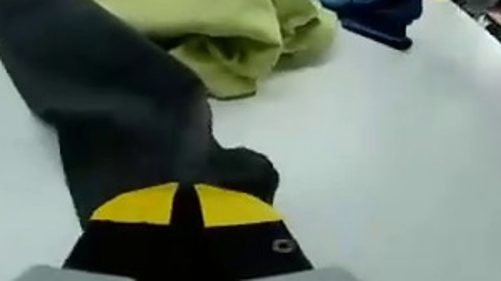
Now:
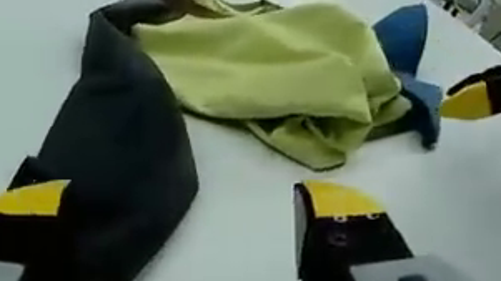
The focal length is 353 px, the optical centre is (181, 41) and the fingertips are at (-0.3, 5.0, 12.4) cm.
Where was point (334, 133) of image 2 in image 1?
[239, 56]
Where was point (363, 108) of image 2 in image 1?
[271, 28]
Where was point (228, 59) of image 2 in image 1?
out of view
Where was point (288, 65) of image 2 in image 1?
out of view
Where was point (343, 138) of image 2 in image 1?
[249, 62]
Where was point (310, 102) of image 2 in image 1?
[209, 20]
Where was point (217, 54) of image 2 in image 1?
out of view
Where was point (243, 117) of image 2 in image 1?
[140, 35]
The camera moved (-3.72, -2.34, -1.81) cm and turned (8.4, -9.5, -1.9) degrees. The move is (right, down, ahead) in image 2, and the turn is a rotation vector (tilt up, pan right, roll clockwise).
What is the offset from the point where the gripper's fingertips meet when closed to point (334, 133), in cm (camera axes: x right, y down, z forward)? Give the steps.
In image 1: (239, 56)
Lens distortion: too large to triangulate
Depth ≈ 23.1 cm
Right of the camera ≈ 11.0 cm
Down from the camera ≈ 6.6 cm
Offset = (right, down, depth) - fingertips = (11.0, 6.6, 23.1) - (-0.3, 5.0, 12.4) = (11.3, 1.6, 10.7) cm
Is that point where the fingertips would close? no
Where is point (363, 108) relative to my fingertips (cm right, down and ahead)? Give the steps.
In image 1: (271, 28)
Lens distortion: too large to triangulate
Depth ≈ 22.1 cm
Right of the camera ≈ 12.8 cm
Down from the camera ≈ 4.7 cm
Offset = (right, down, depth) - fingertips = (12.8, 4.7, 22.1) - (-0.3, 5.0, 12.4) = (13.1, -0.3, 9.7) cm
Is that point where the fingertips would close? no
